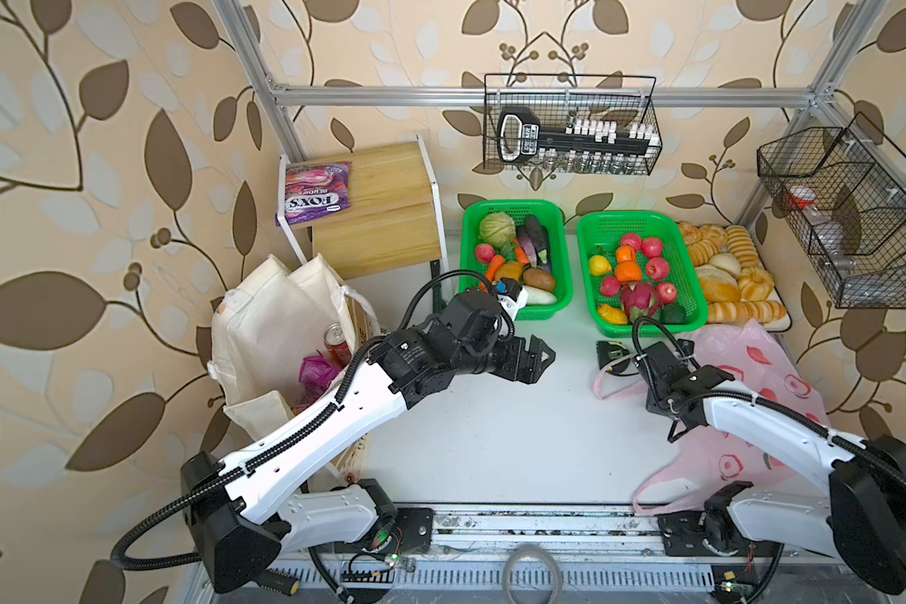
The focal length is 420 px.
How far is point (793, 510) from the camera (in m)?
0.539
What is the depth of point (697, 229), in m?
1.177
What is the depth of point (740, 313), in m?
1.017
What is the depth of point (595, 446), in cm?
85.7
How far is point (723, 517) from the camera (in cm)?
65.0
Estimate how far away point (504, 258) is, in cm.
112.6
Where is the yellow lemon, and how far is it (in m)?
(599, 265), 1.091 m
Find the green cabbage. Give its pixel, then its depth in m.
(498, 227), 1.117 m
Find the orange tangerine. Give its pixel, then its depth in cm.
(628, 271), 106.2 cm
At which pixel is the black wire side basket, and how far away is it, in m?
(879, 235), 0.738 m
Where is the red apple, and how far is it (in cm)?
(658, 270), 106.8 cm
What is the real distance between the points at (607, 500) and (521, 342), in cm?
40.4
